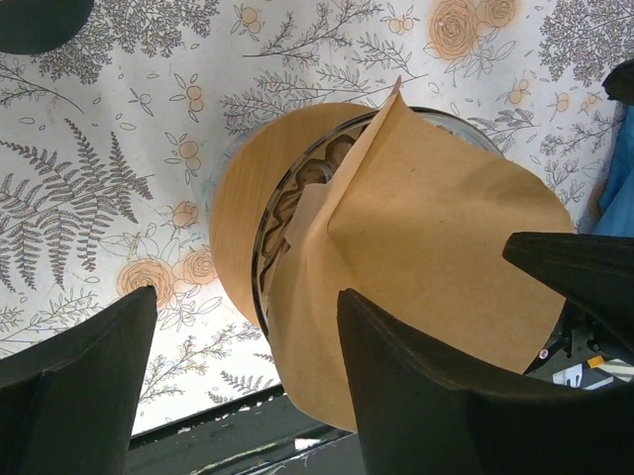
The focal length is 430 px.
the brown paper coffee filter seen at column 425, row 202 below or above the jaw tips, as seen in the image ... above
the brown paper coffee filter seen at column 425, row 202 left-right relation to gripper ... right
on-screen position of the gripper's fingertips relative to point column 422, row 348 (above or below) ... above
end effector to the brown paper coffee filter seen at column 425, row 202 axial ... 0.6 inches
